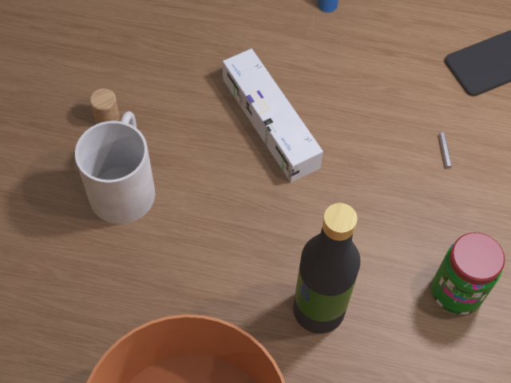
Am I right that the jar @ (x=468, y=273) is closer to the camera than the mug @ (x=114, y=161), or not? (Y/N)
Y
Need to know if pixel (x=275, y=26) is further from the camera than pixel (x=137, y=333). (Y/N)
Y
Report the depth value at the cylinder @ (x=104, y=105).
1.047 m
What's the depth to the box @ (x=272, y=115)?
1.045 m
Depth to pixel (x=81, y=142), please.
0.955 m
